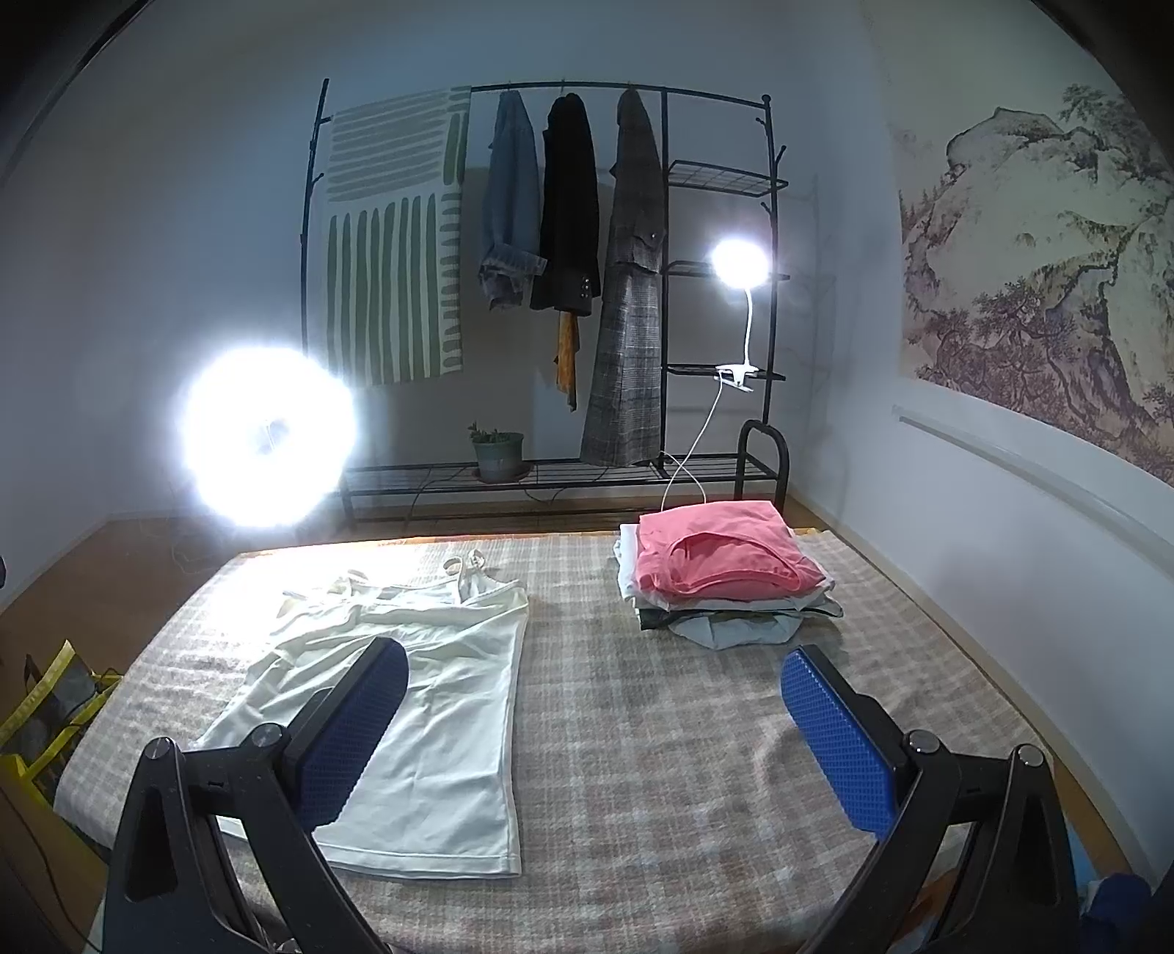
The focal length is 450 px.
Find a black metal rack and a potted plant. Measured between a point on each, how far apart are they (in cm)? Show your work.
Black metal rack: pixel (450, 475), depth ~ 136.7 cm
Potted plant: pixel (499, 448), depth ~ 126.2 cm
Gap across the image ~ 19.2 cm
Depth gap = 136.7 - 126.2 = 10.5 cm
Straight-line distance = sqrt(gap across the image**2 + depth gap**2) = sqrt(19.2**2 + 10.5**2) = 21.9 cm
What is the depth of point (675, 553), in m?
0.55
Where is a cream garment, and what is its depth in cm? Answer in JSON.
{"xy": [430, 809], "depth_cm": 29.5}
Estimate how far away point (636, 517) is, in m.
1.60
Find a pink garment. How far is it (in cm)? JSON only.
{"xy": [723, 548], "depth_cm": 57.0}
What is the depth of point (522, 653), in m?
0.50
